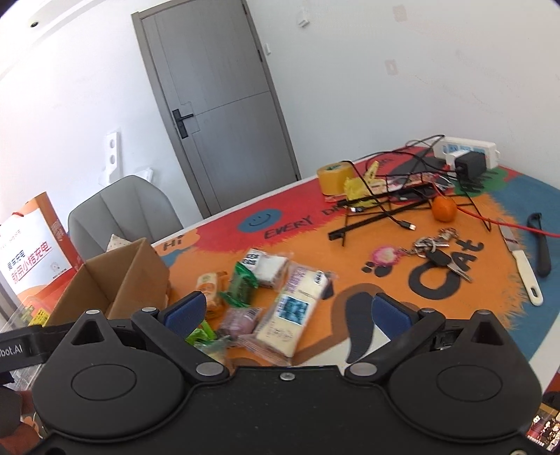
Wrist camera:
What's the grasp width for the yellow tape roll (inches)?
Approx. 3 inches.

The yellow tape roll — depth (inches)?
Approx. 20 inches.

